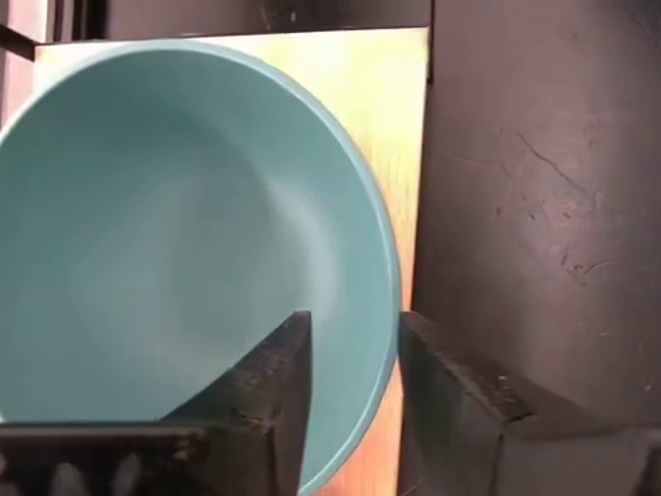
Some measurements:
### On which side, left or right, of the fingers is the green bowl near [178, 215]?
From what I can see, left.

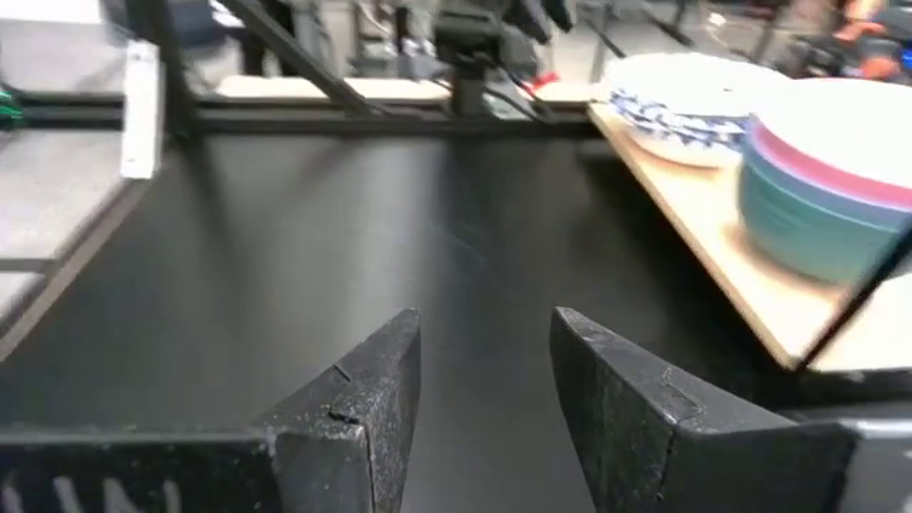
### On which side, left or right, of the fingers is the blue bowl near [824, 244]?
From what I can see, right.

